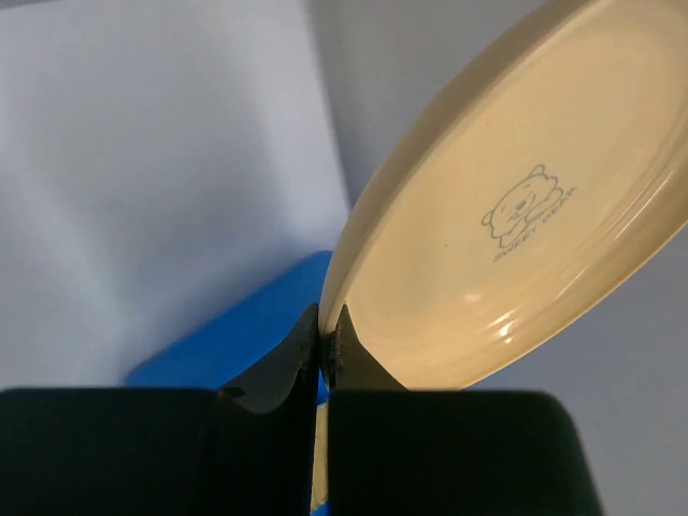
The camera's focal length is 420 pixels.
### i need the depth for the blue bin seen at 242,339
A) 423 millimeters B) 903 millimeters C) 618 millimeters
A

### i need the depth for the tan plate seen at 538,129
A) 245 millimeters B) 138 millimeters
B

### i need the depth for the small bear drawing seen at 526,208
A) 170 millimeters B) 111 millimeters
A

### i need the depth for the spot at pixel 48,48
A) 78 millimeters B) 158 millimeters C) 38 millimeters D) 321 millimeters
D

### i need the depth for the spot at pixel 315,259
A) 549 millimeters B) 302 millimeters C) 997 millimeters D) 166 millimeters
A

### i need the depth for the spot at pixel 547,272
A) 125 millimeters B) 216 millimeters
B

